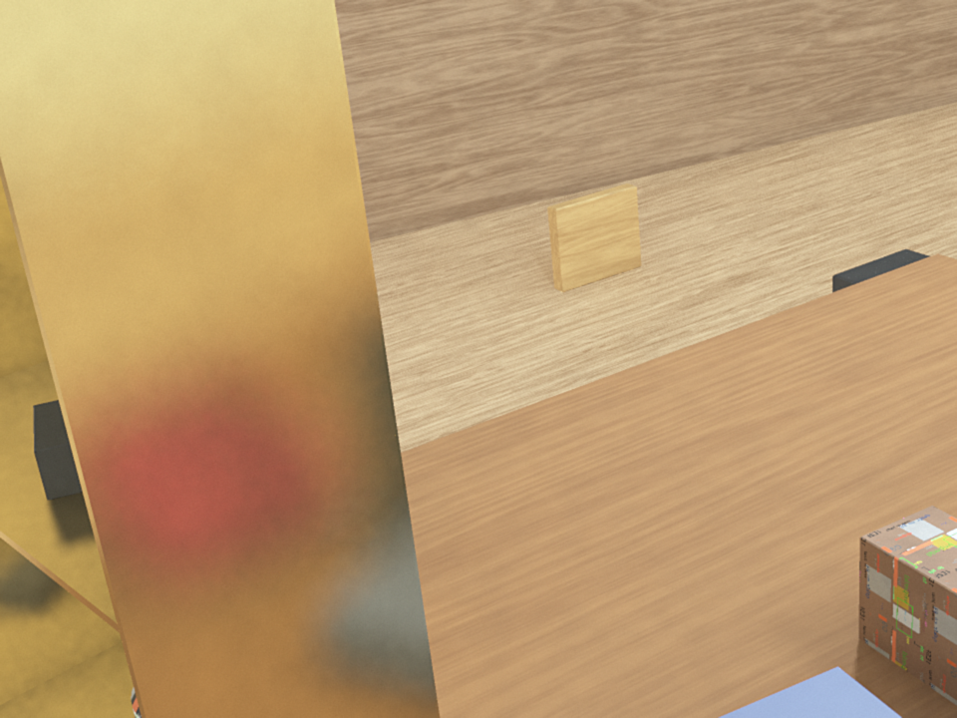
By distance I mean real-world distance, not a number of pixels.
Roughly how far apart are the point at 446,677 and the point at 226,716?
292 mm

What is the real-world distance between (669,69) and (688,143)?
26.9cm

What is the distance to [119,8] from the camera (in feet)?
1.713

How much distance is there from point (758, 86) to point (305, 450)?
4.172 m

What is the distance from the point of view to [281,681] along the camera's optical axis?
2.173ft

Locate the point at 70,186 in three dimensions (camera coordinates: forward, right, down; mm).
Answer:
(526, -161, -68)

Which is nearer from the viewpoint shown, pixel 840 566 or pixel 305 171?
pixel 305 171

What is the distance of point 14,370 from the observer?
879 millimetres

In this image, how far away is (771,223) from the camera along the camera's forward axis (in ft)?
12.916

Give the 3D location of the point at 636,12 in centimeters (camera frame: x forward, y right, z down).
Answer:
(427.9, 50.7, -111.1)

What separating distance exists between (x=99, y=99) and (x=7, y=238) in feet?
1.193

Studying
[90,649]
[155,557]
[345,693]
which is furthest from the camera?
[90,649]

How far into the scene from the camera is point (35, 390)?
33.42 inches

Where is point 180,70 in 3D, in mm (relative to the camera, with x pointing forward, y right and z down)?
(546, -122, -118)

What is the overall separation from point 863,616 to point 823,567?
95 millimetres

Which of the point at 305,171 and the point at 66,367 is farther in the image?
the point at 305,171

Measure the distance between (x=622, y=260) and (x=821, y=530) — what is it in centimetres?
268.3

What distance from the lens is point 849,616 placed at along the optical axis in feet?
3.046

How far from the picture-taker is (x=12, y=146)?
0.507 meters

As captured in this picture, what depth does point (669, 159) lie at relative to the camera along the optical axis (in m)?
4.514

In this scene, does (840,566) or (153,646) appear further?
(840,566)

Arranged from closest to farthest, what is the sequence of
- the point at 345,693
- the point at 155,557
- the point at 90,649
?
1. the point at 155,557
2. the point at 345,693
3. the point at 90,649

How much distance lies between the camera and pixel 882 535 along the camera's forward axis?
2.855 feet
